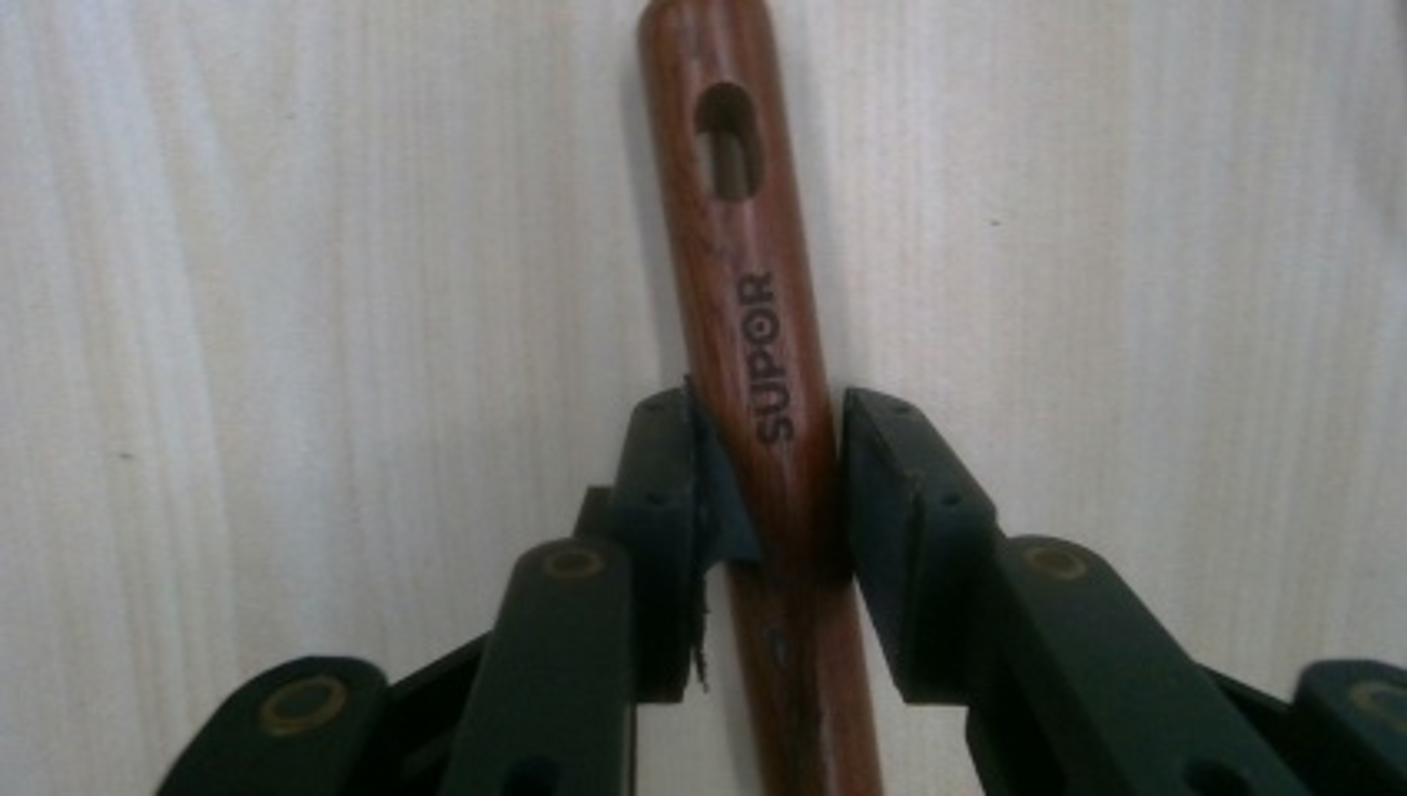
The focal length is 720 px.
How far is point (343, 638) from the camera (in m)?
0.121
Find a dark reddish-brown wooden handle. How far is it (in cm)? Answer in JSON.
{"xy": [705, 38], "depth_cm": 8.2}
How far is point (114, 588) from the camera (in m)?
0.118
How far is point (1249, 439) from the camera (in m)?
0.118
